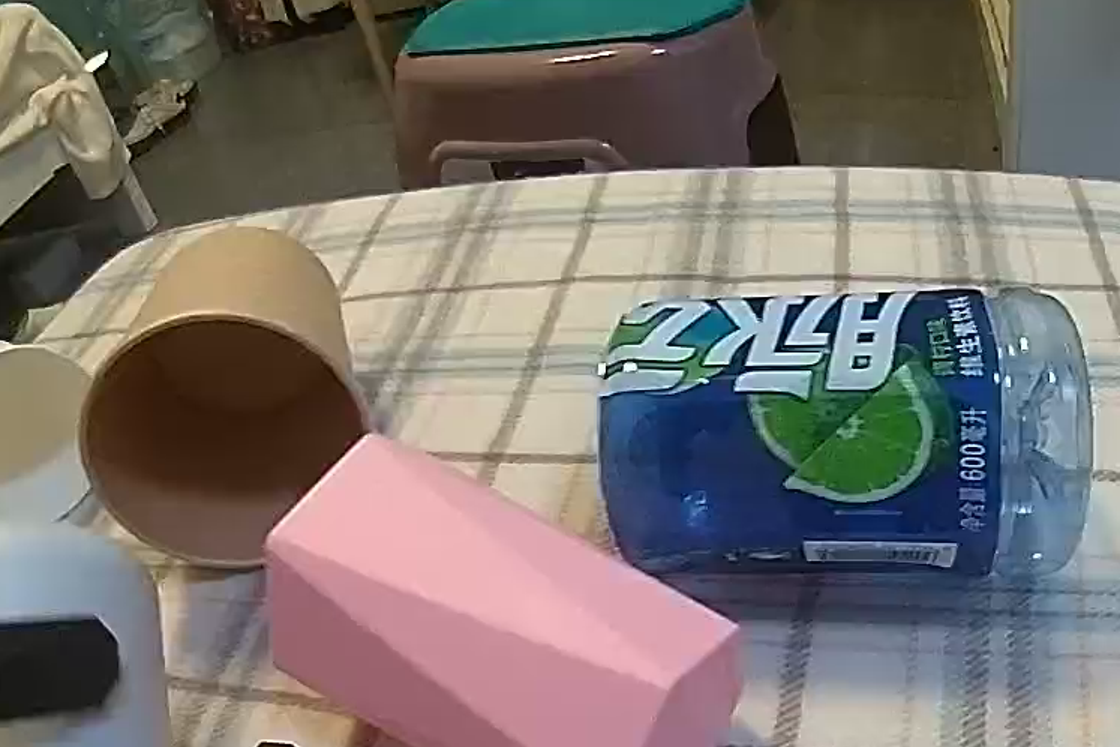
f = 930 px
Query: How wide should I open the fingers to get around the blue bottle at pixel (886, 428)? (in millimetres) No need to be exact.
Result: about 63 mm
Query: Roughly how long would you say the blue bottle at pixel (886, 428) is? (in millimetres) No need to be exact.
Result: about 107 mm
Query: Compare the depth of the blue bottle at pixel (886, 428) and the teal seat at pixel (636, 8); which is closer to the camera?
Result: the blue bottle
Query: Can you estimate how far the brown paper cup at pixel (228, 401) is from the teal seat at pixel (636, 8)? (in millimetres) No need to be exact.
Result: about 571 mm
